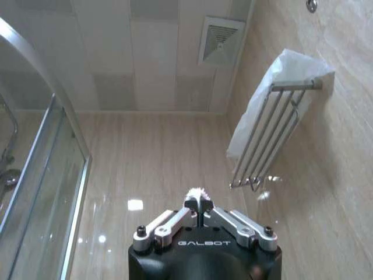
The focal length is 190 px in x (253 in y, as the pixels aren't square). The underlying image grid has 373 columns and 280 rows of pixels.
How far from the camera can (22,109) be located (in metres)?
1.391

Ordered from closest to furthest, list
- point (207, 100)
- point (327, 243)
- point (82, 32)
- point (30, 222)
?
point (327, 243)
point (30, 222)
point (82, 32)
point (207, 100)

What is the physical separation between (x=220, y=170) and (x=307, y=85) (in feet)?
2.725

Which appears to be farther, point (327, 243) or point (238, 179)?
point (238, 179)

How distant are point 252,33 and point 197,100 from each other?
0.566 m

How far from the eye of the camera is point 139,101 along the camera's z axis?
1.514 metres

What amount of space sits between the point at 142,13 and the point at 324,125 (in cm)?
103.9

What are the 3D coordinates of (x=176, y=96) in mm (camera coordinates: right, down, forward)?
(-94, -281, 1527)

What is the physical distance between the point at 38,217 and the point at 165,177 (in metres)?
0.716

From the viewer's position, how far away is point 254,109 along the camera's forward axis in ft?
2.413

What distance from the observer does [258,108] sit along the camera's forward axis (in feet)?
2.344

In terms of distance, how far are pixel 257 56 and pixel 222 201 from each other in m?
0.727

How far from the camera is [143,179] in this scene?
1310mm

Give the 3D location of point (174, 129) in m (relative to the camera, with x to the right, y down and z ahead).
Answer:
(-0.105, -0.085, 1.553)

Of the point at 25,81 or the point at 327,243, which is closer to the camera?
the point at 327,243

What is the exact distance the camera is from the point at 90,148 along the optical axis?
54.08 inches

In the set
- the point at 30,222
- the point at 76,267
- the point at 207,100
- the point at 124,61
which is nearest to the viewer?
the point at 30,222

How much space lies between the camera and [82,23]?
113.5 cm

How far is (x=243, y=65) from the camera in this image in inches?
52.45

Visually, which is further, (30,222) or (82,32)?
(82,32)

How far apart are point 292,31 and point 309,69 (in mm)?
249

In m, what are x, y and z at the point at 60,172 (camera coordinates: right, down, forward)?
(-0.673, 0.116, 0.994)

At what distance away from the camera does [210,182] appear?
1.360 m
